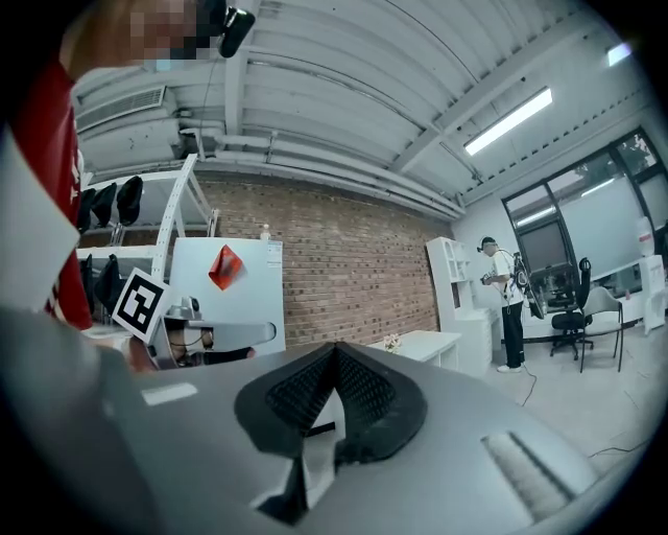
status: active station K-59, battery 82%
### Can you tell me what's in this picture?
It's a fisheye view over a dark gripper in a white-ceilinged workroom, with a person in red close by on the left, a square black-and-white marker, and someone in a cap standing near the windows.

### Distance, the desk located at (426, 341) to point (332, 175) (feet)?
6.2 feet

### Out of point (477, 286) and the desk located at (426, 341), which is closer in?
the desk located at (426, 341)

### What is the distance between the camera and point (270, 165) (feet)?
4.2 feet

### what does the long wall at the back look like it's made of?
It looks like it's made of brown brick.

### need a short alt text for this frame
Fisheye gripper view of a white workroom

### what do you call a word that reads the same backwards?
a palindrome

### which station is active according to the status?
The active station is K-59.

